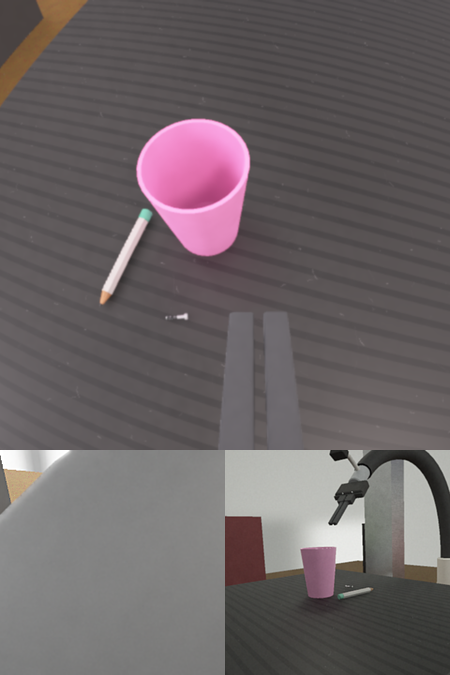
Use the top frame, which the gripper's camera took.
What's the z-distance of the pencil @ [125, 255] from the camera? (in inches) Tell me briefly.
Close to 14.8 inches.
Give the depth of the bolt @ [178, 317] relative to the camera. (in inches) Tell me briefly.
13.9 inches from the camera.
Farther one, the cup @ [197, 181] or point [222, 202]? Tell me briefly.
Farther: the cup @ [197, 181]
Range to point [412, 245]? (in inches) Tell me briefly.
Close to 14.6 inches.
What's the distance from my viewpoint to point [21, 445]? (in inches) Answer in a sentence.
Point [21, 445] sits about 12.2 inches away.
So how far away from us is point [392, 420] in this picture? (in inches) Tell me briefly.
11.9 inches.
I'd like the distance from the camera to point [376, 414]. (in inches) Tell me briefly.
Around 12.0 inches.
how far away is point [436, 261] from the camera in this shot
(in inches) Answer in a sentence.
Point [436, 261] sits about 14.2 inches away.
